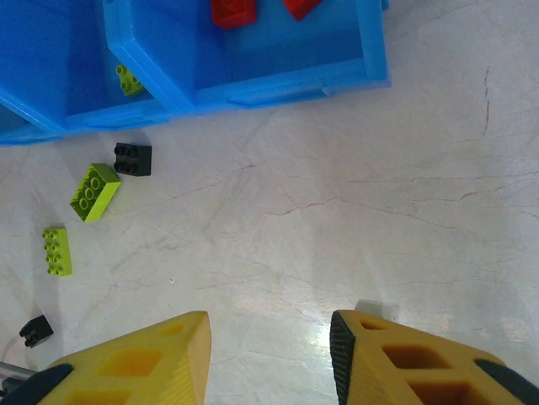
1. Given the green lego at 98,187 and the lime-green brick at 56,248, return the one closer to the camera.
The green lego.
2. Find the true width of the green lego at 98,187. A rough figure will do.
Roughly 39 millimetres.
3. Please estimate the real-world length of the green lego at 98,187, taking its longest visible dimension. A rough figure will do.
Roughly 67 millimetres.
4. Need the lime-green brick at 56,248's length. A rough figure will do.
Roughly 62 millimetres.
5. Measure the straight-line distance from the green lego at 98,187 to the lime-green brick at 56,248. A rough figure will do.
Roughly 126 millimetres.
